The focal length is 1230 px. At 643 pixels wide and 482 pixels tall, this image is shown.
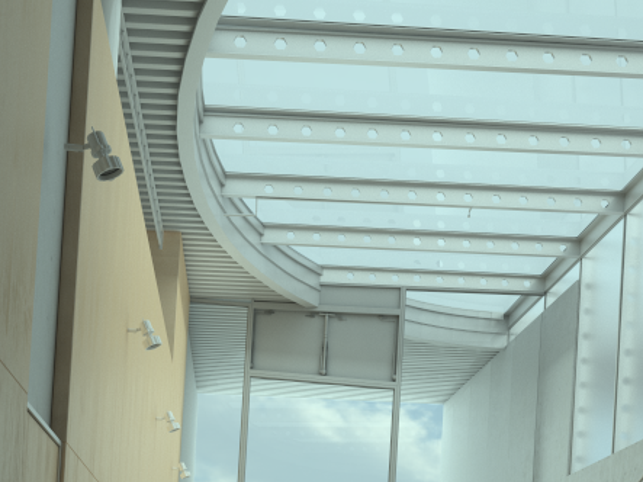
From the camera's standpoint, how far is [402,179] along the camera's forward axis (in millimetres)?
13671

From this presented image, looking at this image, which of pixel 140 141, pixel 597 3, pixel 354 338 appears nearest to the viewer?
pixel 597 3

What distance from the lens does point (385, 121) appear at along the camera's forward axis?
12098mm

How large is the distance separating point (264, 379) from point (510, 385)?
3.29 m

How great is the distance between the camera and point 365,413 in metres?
16.5

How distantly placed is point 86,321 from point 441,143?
657 cm

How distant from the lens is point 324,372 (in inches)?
652

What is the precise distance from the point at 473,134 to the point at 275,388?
5.54 metres

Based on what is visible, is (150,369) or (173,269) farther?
(173,269)

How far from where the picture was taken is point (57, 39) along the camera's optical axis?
18.1 feet

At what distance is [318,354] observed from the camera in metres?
16.7

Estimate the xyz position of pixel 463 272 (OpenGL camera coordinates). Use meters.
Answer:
(1.90, -0.40, -17.08)

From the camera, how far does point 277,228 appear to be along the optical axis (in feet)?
50.3

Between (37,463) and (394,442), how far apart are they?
38.7ft

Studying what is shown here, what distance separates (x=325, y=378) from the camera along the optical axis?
1653cm

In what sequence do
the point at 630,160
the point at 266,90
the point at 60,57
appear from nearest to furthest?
the point at 60,57 → the point at 266,90 → the point at 630,160

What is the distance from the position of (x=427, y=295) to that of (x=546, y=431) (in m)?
2.47

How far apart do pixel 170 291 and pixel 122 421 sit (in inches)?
226

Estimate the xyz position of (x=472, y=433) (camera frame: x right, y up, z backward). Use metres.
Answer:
(2.00, -2.47, -16.49)

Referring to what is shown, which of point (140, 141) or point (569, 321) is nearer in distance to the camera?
point (140, 141)

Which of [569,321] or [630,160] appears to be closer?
[630,160]

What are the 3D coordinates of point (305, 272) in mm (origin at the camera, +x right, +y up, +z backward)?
(-204, -410, -16588)

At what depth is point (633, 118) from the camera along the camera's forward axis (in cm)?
1200
